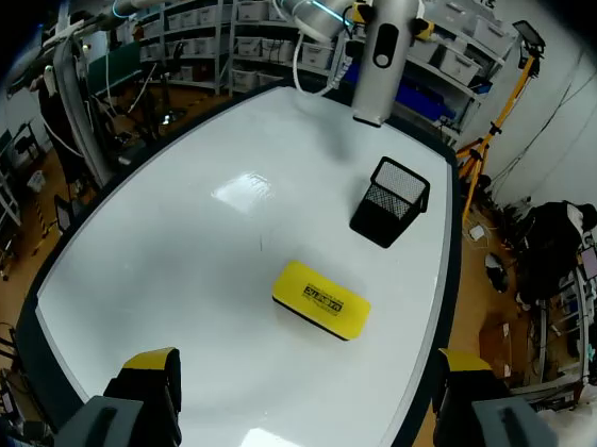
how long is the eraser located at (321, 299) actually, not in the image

111 millimeters

